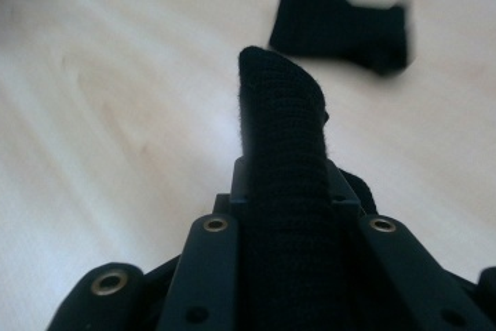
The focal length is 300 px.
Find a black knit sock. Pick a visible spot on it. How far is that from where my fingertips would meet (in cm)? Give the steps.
Where the fingertips would meet: pixel (275, 182), depth ≈ 11.2 cm
Black knit sock: pixel (324, 28), depth ≈ 22.6 cm
Forward = object depth - fingertip depth = 22.6 - 11.2 = 11.4 cm
Right of the fingertips ≈ 4.6 cm
Down from the fingertips ≈ -11.0 cm
Distance = √(forward² + right² + down²) = √(11.4² + 4.6² + (-11.0)²) = 16.5 cm
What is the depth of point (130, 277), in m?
0.062
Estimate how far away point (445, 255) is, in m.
0.152
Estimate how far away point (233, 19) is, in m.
0.259
